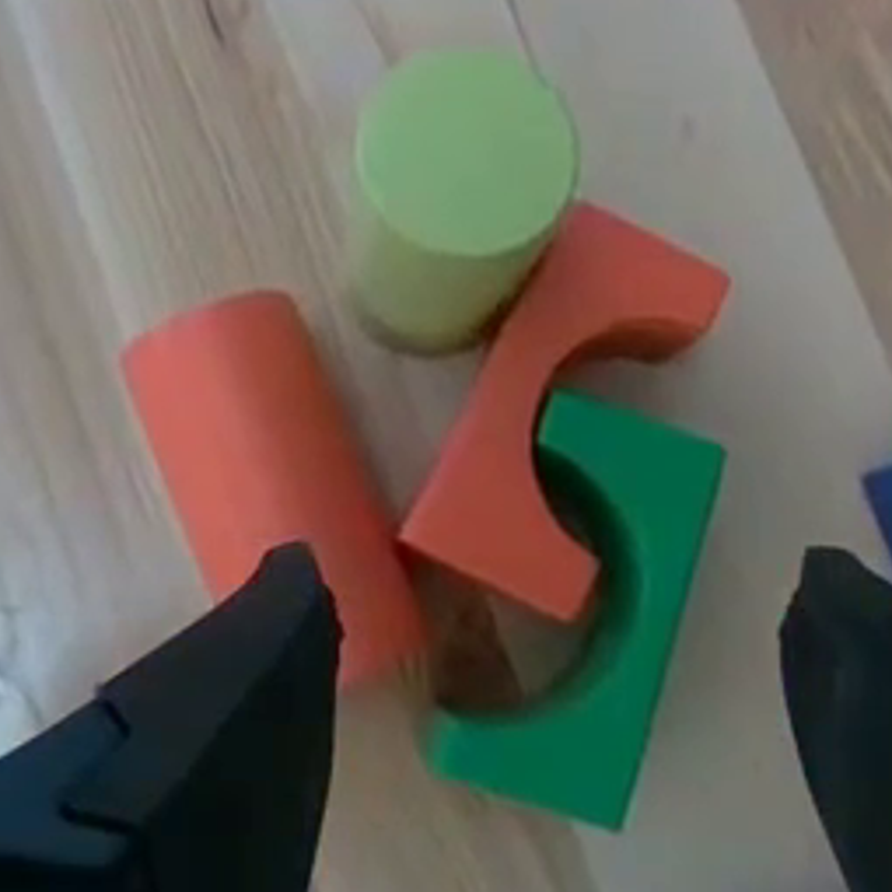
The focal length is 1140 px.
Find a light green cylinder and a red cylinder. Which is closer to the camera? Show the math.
Light green cylinder: pixel (459, 173), depth ≈ 14.7 cm
Red cylinder: pixel (253, 456), depth ≈ 16.8 cm
Compare the depths: 14.7 < 16.8
Answer: light green cylinder
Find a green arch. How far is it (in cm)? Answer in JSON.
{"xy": [613, 613], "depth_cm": 17.7}
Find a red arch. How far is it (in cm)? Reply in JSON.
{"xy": [498, 446], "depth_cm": 17.1}
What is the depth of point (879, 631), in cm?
8.6
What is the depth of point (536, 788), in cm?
16.3
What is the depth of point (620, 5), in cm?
21.8
